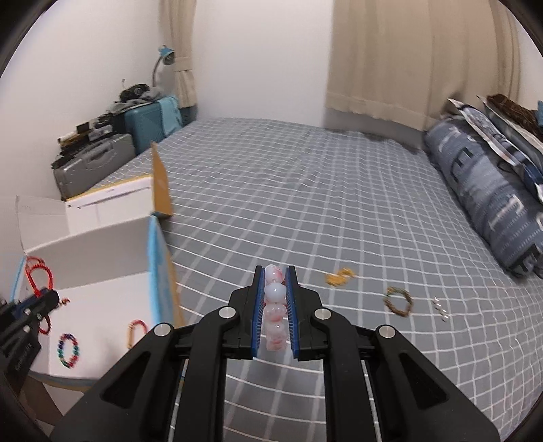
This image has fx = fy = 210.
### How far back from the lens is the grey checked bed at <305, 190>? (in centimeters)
62.5

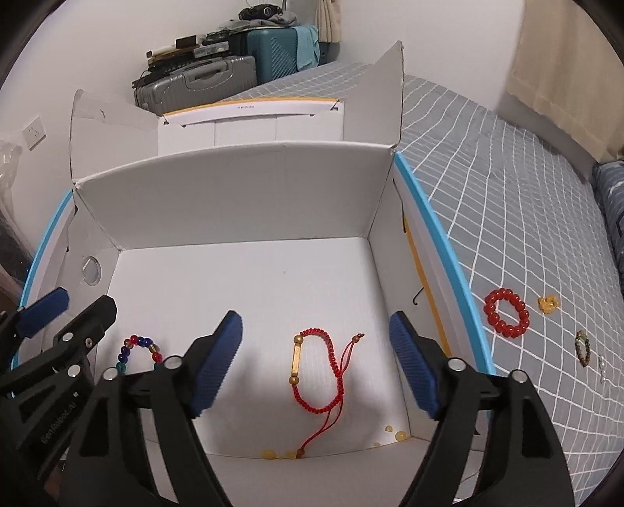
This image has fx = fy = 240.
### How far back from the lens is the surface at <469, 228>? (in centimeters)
31.8

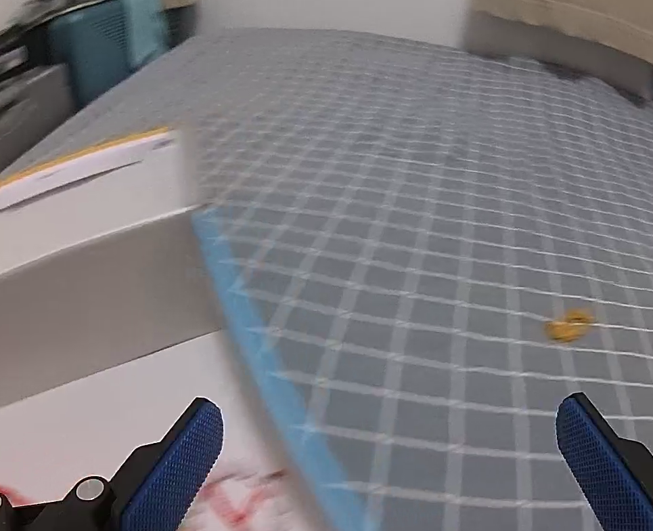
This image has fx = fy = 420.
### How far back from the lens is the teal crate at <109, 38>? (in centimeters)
87.3

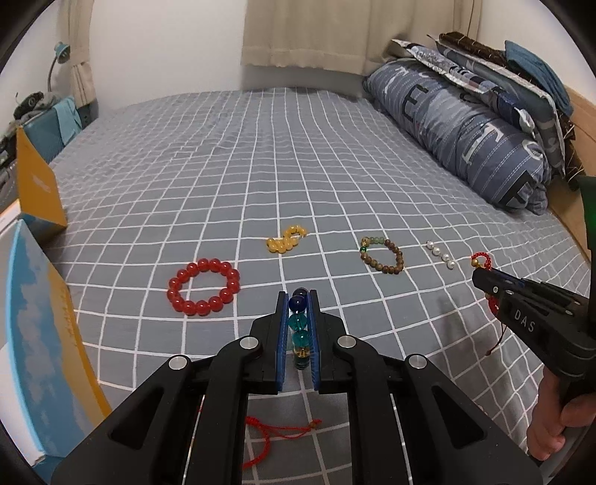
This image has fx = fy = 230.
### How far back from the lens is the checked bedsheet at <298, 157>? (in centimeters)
49.8

